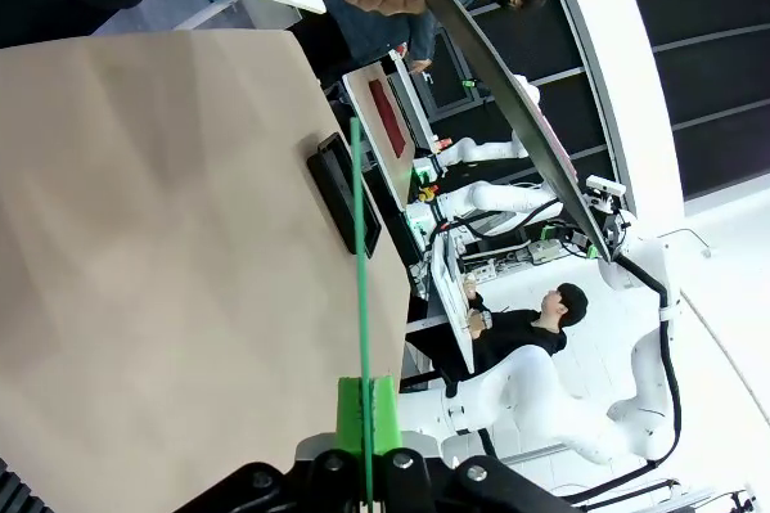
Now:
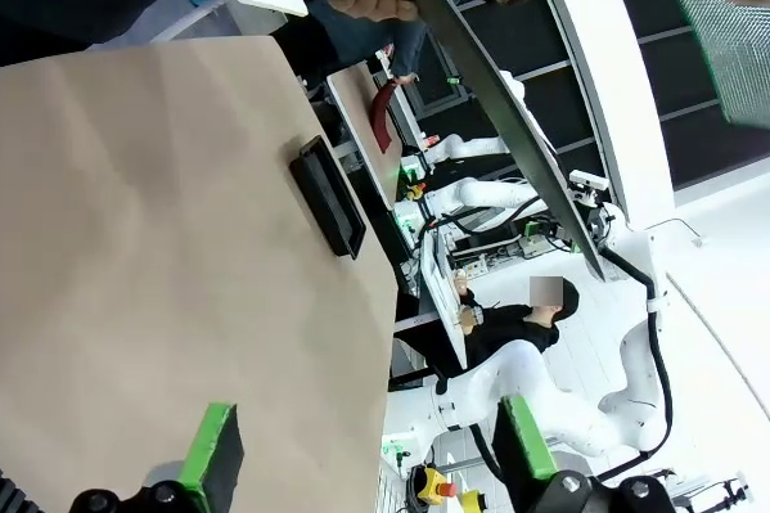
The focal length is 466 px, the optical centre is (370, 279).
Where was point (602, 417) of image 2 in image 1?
[611, 424]
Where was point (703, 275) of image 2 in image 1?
[711, 286]
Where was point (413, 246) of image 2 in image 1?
[424, 248]
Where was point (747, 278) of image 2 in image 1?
[755, 290]
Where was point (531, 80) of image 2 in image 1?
[546, 85]
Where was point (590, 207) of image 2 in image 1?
[606, 213]
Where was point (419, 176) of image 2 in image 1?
[431, 179]
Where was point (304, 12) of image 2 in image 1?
[322, 9]
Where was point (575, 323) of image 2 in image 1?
[582, 329]
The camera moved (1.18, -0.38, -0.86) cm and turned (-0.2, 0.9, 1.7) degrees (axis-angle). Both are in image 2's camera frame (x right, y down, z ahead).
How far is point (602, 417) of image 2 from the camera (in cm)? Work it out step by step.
In image 1: (611, 424)
Lens distortion: too large to triangulate
Depth by eye ≈ 93.5 cm
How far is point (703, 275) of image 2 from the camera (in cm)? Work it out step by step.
In image 1: (711, 286)
Lens distortion: too large to triangulate
Depth by eye ≈ 356.7 cm
